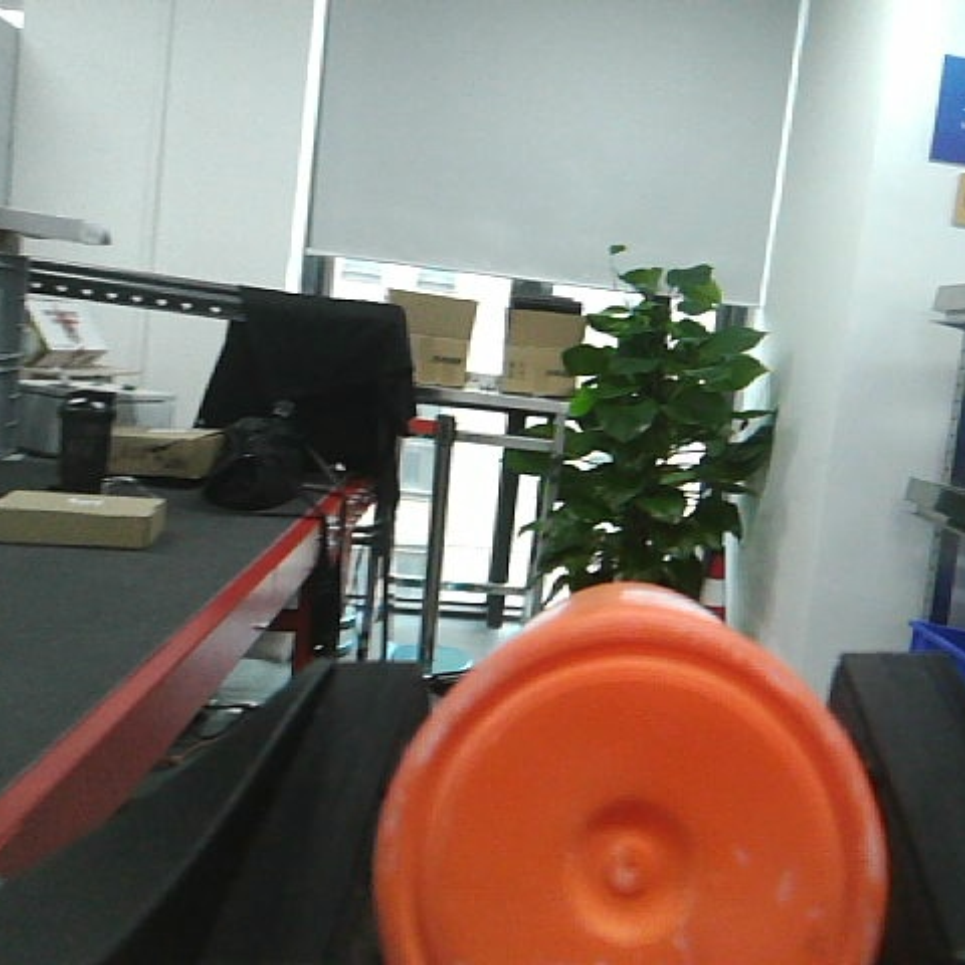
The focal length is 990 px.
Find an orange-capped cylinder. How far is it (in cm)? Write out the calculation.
Position in the image: (632, 833)
Edges: (395, 774), (865, 774)
Apparent size = 865 - 395 = 470 px
Actual size ≈ 4.1 cm
Depth = focal length · actual size / apparent size = 990 · 4.1 / 470 = 8.6 cm
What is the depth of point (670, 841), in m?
0.085
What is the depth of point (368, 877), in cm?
8.6
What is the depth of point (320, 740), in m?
0.097
